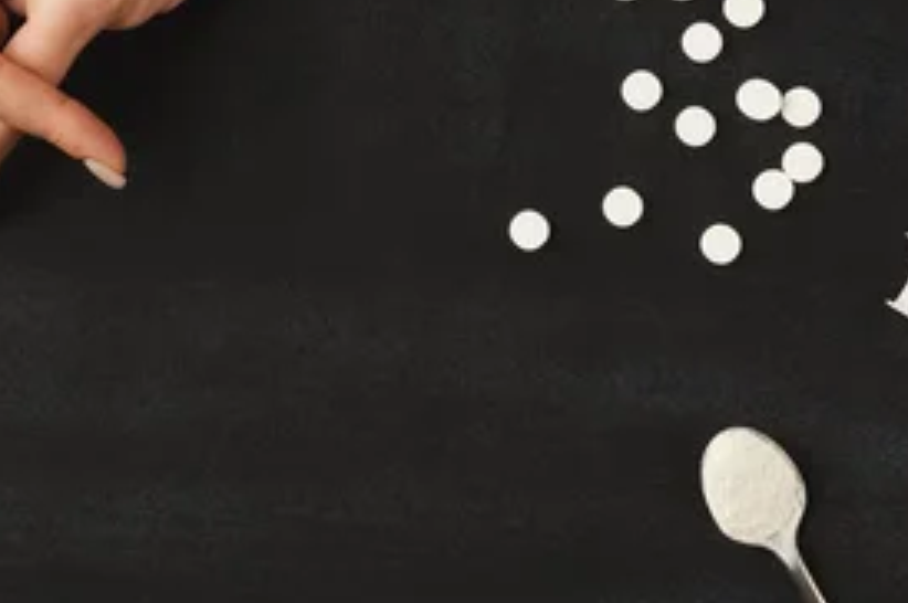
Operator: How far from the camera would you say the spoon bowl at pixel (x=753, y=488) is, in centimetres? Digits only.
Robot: 81.8
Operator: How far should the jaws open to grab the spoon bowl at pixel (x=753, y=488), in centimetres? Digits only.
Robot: 2.9
